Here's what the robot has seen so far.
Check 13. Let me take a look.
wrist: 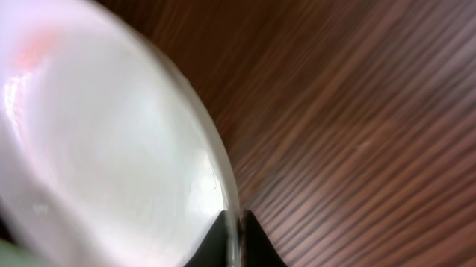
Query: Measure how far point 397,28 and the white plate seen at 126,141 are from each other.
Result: 15 centimeters
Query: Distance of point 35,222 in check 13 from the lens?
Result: 17 centimeters
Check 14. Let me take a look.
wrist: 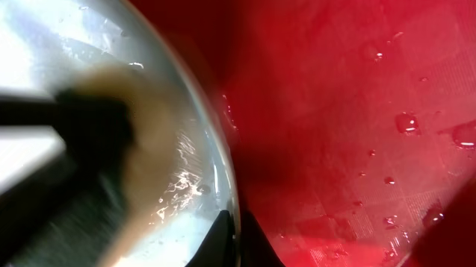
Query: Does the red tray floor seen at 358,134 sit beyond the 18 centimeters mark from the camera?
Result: nope
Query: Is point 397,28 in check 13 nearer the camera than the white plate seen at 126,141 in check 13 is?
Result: yep
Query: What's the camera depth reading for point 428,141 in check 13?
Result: 11 centimeters
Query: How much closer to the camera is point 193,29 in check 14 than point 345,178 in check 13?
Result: 5 centimeters
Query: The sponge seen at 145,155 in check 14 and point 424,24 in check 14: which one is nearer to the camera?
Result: point 424,24 in check 14
